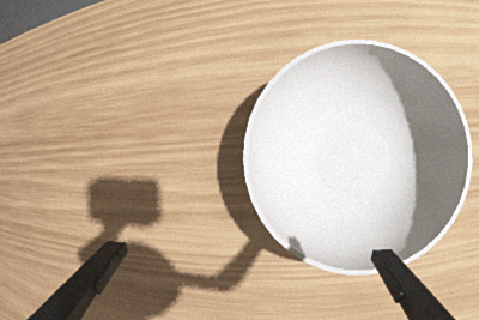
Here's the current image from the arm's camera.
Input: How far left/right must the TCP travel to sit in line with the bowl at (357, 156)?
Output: right 7.9 centimeters
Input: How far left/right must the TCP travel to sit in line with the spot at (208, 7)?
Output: left 4.1 centimeters
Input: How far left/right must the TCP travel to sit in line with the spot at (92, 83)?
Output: left 16.6 centimeters
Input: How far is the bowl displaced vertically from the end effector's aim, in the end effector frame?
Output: up 0.8 centimeters
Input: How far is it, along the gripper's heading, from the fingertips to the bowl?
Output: 11.0 centimeters
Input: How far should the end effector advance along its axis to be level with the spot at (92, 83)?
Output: 18.4 centimeters
